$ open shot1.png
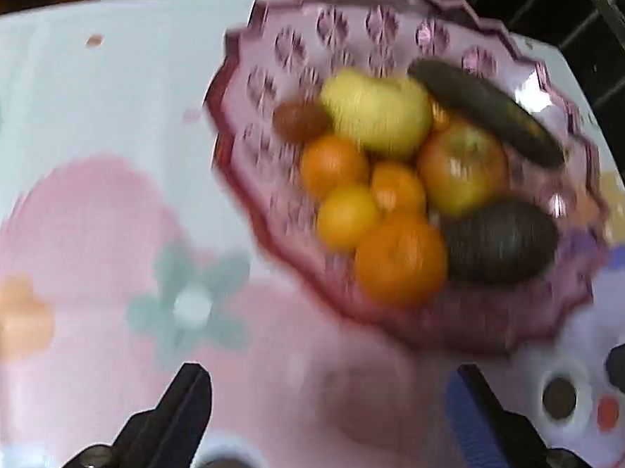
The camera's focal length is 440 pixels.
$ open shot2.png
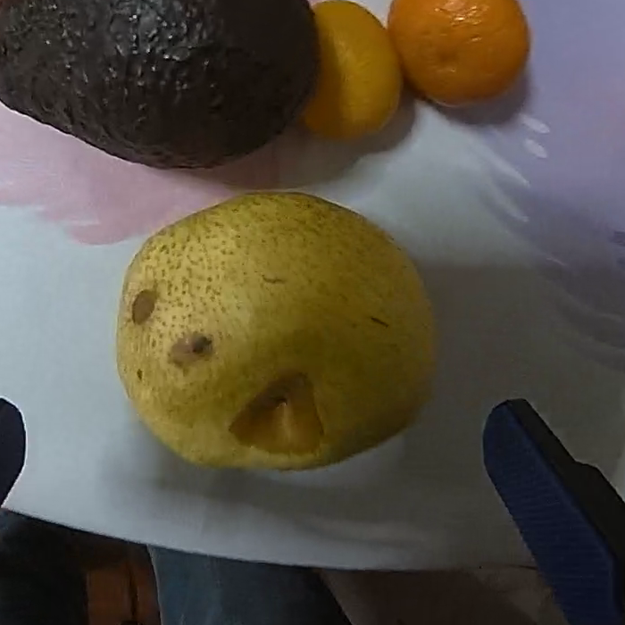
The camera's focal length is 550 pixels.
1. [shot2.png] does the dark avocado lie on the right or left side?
left
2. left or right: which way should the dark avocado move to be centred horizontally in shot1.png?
left
